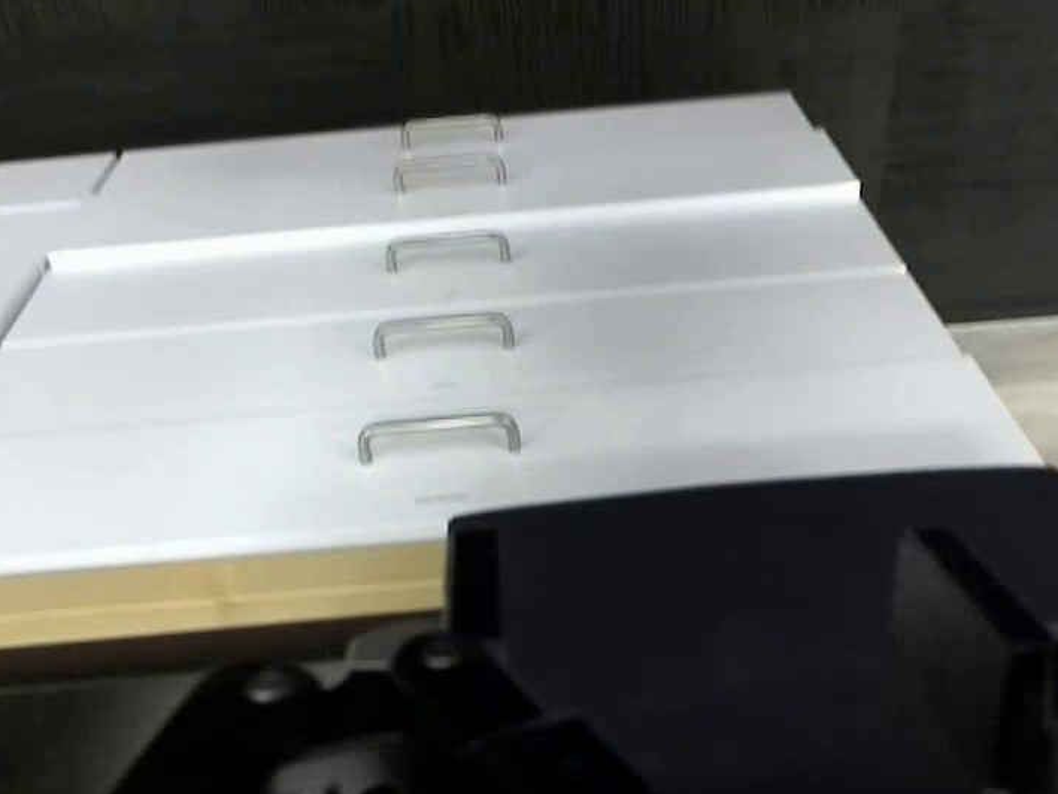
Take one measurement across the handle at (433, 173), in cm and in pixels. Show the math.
True span ~ 12.2 cm
Endpoints: (392, 176), (505, 168)
Span in the image = sqrt((505 - 392)**2 + (176 - 168)**2) = 113 px
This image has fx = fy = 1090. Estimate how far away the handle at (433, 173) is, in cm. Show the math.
Depth = focal length * true span / span in the image = 1090 * 12.2 / 113 = 117.7 cm
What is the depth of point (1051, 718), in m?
0.11
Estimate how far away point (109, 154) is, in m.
1.34
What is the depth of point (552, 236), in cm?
104.5
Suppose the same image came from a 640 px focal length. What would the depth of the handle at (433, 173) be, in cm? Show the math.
Depth = focal length * true span / span in the image = 640 * 12.2 / 113 = 69.1 cm
